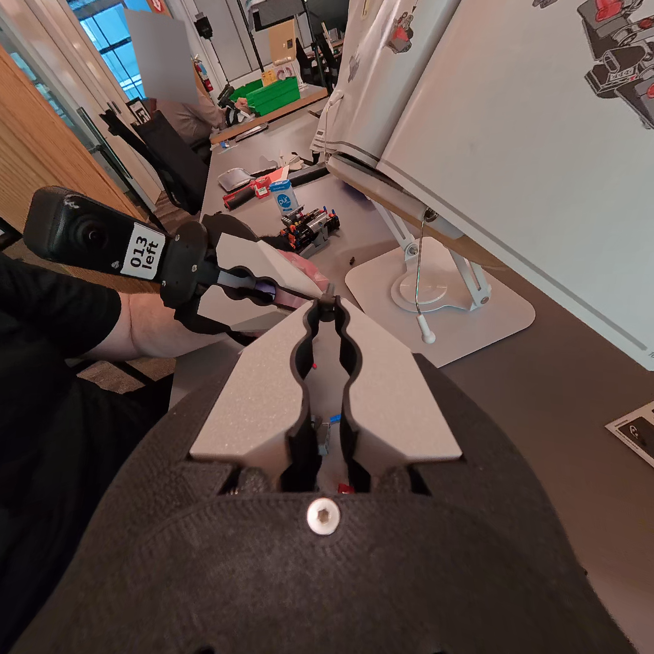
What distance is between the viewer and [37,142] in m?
0.526

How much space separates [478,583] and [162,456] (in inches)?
2.56

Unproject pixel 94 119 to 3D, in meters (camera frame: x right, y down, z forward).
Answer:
(-3.019, -2.696, 3.563)

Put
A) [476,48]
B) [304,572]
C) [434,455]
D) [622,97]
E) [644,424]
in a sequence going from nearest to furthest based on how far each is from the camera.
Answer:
[304,572] < [434,455] < [622,97] < [476,48] < [644,424]

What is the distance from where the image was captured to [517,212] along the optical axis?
0.470ft

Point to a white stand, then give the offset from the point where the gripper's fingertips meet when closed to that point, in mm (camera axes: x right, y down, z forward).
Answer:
(442, 293), offset (149, -28, 202)

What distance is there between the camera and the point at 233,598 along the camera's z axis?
4.0 centimetres

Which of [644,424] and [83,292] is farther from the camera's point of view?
[83,292]

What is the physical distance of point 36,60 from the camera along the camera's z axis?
291.4 cm

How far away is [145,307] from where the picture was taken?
1.311 feet

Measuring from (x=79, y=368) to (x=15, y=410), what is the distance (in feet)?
0.890

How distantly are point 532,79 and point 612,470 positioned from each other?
0.267 meters

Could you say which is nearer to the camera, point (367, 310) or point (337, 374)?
point (337, 374)

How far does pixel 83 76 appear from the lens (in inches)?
142.91

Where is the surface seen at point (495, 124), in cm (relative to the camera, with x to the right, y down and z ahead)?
(8.9, -10.7, 14.5)

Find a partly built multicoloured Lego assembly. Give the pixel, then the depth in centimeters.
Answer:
(311, 226), 50.7 centimeters

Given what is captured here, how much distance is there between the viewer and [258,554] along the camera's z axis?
4.5cm

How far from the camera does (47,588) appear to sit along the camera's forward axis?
0.225 metres

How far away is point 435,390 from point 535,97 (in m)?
0.157
